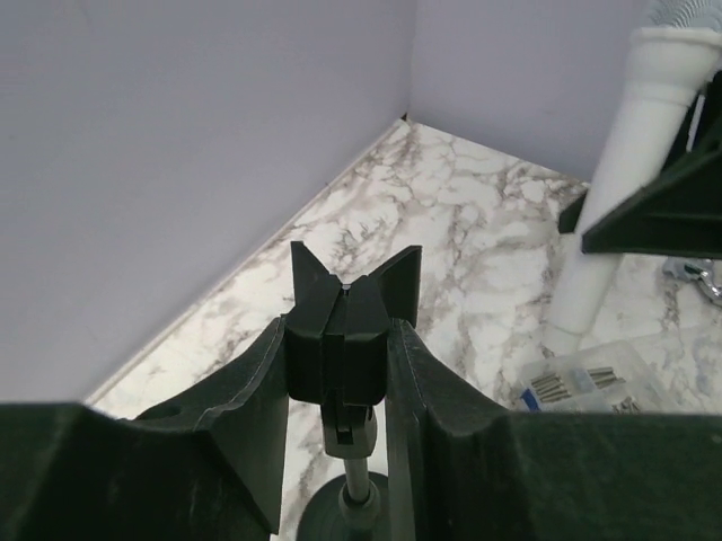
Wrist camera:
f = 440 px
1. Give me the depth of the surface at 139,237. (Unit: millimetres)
Approx. 450 mm
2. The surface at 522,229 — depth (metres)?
Approx. 0.649 m
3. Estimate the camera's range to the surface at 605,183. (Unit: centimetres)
Approx. 26.8 cm
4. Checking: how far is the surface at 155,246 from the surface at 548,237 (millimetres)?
Approx. 521 mm
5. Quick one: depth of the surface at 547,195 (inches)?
Approx. 27.6 in
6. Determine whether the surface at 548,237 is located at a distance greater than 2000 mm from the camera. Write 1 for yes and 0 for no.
0
